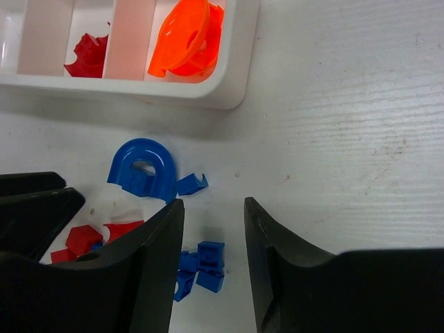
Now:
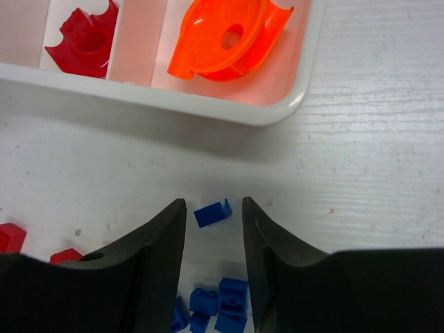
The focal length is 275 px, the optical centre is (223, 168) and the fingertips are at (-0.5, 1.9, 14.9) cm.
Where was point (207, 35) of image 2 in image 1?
[175, 42]
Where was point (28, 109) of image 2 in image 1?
[55, 116]
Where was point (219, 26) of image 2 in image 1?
[184, 34]
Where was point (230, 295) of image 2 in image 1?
[207, 253]
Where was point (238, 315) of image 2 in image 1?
[214, 270]
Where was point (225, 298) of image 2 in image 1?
[203, 256]
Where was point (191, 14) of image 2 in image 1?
[164, 28]
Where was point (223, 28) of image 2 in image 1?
[187, 35]
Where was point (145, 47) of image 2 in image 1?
[134, 56]
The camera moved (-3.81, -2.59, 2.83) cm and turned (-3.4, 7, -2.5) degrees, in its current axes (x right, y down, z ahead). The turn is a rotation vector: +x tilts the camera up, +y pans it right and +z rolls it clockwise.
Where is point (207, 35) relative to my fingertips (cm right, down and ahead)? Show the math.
Match in image 1: (175, 42)
Lens distortion: small
Without the rotation = (175, 42) rotated by (3.4, -7, 2.5) degrees = (144, 15)
Shift in x = 144 - 207 = -63 px
Pixels from centre = 144 - 223 = -79 px
Depth = (focal length * move right - pixels from centre * move ahead) / shift = (275 * (-3.81) - (-79) * 2.83) / (-63) = (-1047.75 - (-223.57)) / (-63) = -824.18 / (-63) = 13.1 cm
Right of the camera = (x - centre x) * depth / focal length = (207 - 223) * 13.1 / 275 = -0.8 cm
Down from the camera = (y - centre y) * depth / focal length = (35 - 168) * 13.1 / 275 = -6.3 cm
Offset = (right, down, depth) - fingertips = (-0.8, -6.3, 13.1) - (-0.5, 1.9, 14.9) = (-0.3, -8.2, -1.8) cm
Between the fingers? no
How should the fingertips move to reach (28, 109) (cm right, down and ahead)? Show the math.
Match in image 1: (55, 116)
Lens distortion: small
Without the rotation = (55, 116) rotated by (3.4, -7, 2.5) degrees = (5, 85)
Shift in y = 85 - 109 = -24 px
Pixels from centre = 85 - 168 = -83 px
Depth = (focal length * move down - pixels from centre * move ahead) / shift = (275 * (-2.59) - (-83) * 2.83) / (-24) = (-712.25 - (-234.89)) / (-24) = -477.36 / (-24) = 19.9 cm
Right of the camera ~ -14.3 cm
Down from the camera ~ -4.3 cm
Offset = (right, down, depth) - fingertips = (-14.3, -4.3, 19.9) - (-0.5, 1.9, 14.9) = (-13.8, -6.2, 5.0) cm
Between the fingers? no
